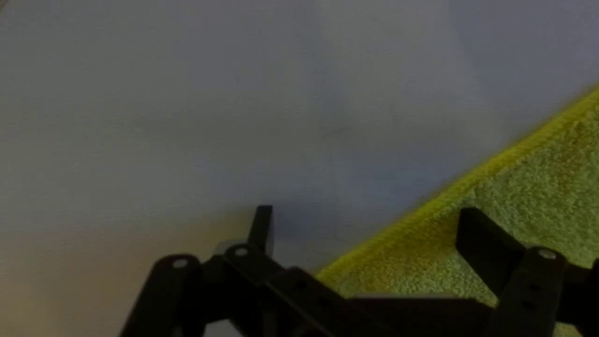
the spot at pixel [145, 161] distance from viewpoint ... 0.16 m
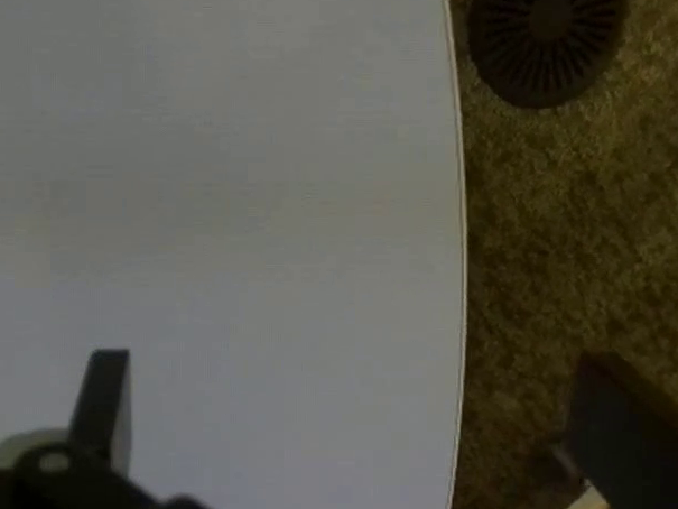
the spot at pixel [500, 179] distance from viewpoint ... 1.20 m
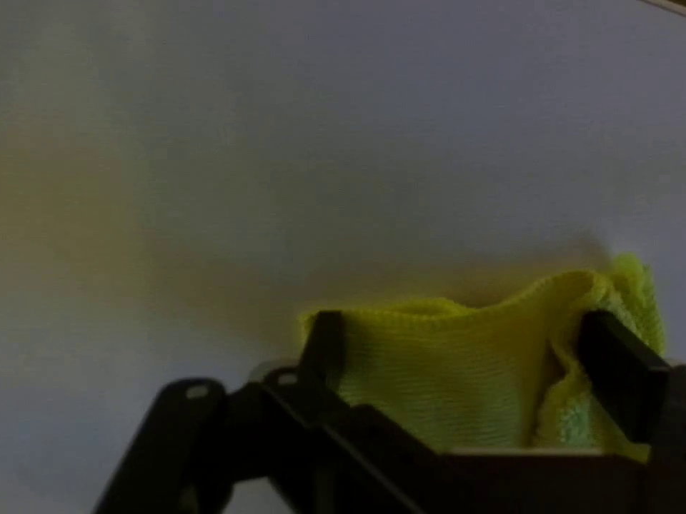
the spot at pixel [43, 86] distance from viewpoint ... 0.15 m
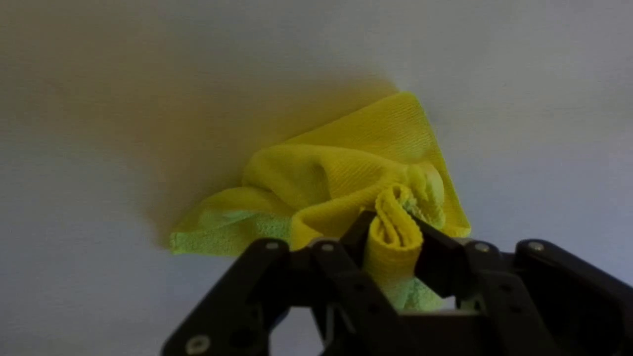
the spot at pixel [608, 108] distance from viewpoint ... 0.26 m
